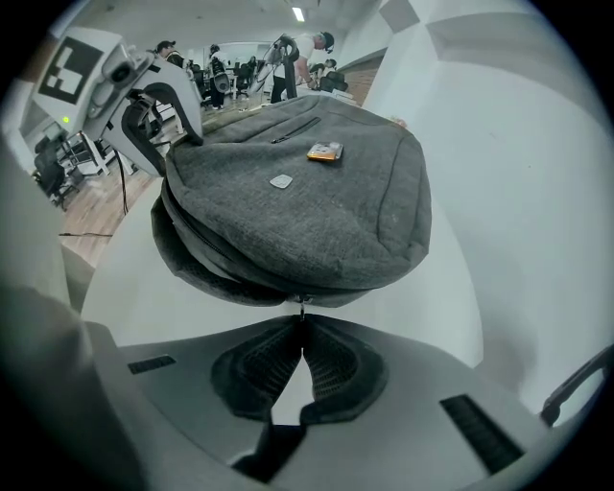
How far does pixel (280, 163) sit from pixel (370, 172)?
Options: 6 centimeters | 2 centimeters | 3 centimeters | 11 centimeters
11 centimeters
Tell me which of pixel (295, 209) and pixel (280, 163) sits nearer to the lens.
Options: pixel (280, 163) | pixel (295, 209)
pixel (295, 209)
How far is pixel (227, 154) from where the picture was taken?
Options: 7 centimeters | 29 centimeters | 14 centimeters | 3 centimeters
14 centimeters
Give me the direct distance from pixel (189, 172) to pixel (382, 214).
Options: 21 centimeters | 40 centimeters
21 centimeters
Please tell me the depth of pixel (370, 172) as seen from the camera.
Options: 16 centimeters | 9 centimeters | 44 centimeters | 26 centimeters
16 centimeters
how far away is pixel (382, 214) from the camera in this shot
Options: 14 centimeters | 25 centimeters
14 centimeters
